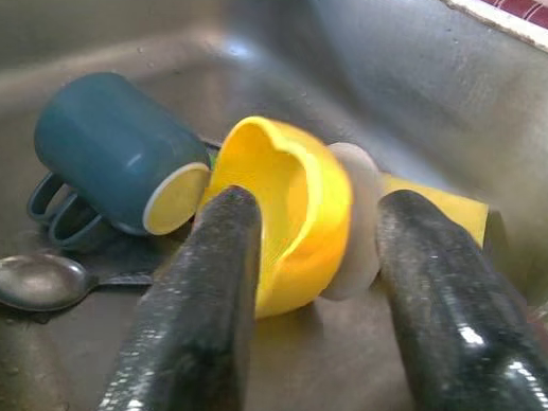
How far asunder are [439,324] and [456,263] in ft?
0.036

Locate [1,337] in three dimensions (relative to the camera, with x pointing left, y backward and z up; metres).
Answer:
(0.152, -0.245, -0.073)

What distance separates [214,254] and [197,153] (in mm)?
202

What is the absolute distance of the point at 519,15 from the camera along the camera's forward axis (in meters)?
0.229

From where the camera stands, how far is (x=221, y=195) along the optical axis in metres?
0.098

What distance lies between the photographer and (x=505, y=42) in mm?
233

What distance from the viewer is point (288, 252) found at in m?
0.195

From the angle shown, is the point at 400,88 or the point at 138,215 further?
the point at 400,88

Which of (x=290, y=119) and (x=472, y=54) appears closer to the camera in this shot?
(x=472, y=54)

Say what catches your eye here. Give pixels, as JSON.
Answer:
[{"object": "pale disc", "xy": [358, 219]}, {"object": "metal spoon", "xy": [29, 282]}]

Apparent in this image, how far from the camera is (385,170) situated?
33.1 centimetres

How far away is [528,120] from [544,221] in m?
0.060

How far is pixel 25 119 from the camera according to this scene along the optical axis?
0.343m

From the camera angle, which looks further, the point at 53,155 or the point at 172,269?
the point at 53,155

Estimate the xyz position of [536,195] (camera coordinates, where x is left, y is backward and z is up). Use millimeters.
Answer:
(-156, -244, 6)

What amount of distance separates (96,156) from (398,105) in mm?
214

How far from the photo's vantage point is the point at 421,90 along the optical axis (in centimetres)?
29.3

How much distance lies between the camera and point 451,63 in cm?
26.6
